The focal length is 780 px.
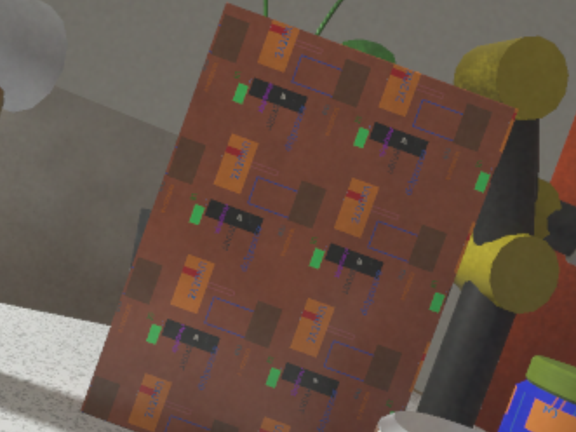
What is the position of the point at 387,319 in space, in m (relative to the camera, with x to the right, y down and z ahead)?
(0.062, 0.065, 0.489)

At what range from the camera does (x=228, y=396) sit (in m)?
0.490

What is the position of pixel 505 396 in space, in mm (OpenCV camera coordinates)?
(303, 251, 1083)

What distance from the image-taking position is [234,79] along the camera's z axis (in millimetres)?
490

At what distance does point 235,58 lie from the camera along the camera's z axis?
1.607ft

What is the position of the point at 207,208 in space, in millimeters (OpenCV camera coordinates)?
(-50, -5, 490)

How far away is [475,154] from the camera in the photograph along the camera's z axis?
19.24 inches

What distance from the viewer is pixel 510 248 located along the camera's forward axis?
623 millimetres

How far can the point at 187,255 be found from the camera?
0.490m

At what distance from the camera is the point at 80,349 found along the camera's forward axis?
0.639 meters

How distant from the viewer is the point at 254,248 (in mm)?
490

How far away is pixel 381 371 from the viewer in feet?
1.605
